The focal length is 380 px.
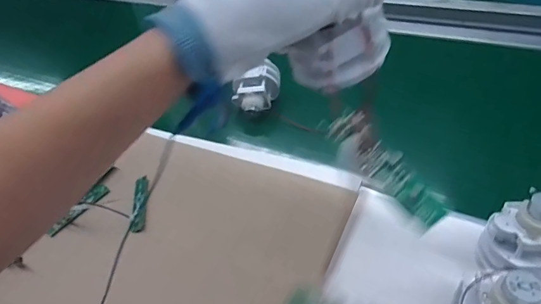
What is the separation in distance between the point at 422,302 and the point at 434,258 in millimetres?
47

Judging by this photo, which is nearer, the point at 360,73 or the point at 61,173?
the point at 61,173

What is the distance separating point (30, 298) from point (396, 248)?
1.365 feet

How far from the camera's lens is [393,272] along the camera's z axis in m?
0.405

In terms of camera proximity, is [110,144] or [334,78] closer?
[110,144]

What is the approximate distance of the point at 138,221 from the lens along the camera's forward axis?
437mm

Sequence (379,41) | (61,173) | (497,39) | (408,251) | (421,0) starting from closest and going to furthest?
(61,173) → (379,41) → (408,251) → (497,39) → (421,0)

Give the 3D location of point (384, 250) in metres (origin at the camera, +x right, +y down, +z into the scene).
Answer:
(0.124, 0.107, 0.414)

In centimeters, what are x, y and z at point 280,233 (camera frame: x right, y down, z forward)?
(1.3, 10.8, 50.7)

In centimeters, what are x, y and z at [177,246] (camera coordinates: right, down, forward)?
(-11.1, 11.2, 45.4)

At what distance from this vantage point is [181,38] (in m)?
0.185

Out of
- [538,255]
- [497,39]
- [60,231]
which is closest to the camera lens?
[538,255]

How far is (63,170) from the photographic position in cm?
19.1

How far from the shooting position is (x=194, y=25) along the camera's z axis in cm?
18.4

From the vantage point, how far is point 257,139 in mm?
564

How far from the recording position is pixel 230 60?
19.7 centimetres

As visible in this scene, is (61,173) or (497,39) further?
(497,39)

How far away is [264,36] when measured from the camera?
0.199m

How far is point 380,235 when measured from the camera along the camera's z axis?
0.419 meters

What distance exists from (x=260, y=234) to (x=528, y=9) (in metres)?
0.722

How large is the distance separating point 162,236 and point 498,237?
1.140 ft

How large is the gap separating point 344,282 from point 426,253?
92mm

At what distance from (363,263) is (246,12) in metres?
0.314
